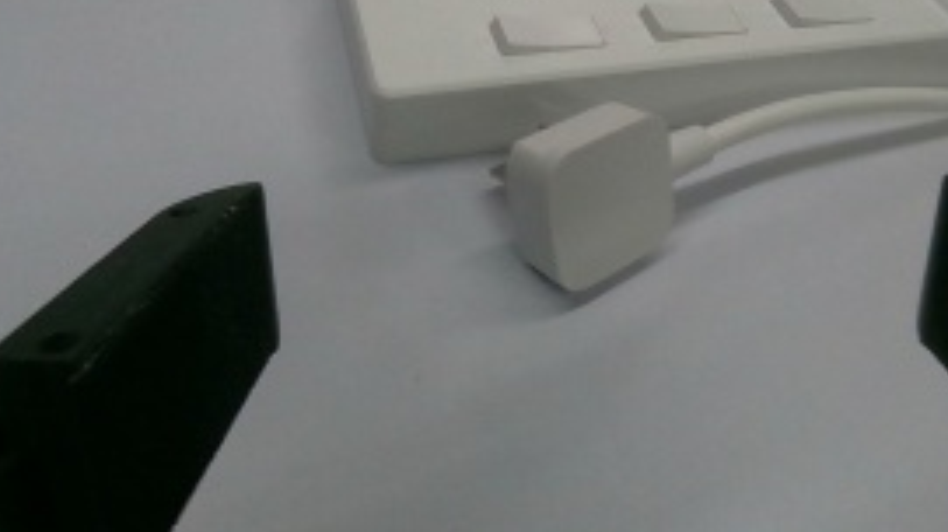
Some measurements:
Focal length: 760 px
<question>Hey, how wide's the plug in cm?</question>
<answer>3.9 centimetres</answer>
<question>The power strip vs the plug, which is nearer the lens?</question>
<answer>the plug</answer>
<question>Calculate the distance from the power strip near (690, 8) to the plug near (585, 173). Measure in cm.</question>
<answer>8.1 centimetres</answer>
